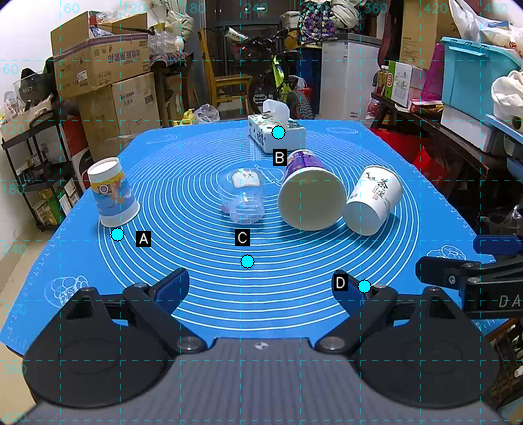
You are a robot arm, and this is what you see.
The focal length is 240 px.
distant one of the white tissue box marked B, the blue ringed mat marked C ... The white tissue box.
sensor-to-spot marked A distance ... 0.296 m.
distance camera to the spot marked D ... 0.104 m.
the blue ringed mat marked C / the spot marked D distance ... 0.170 m.
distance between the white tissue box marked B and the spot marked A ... 0.339 m.
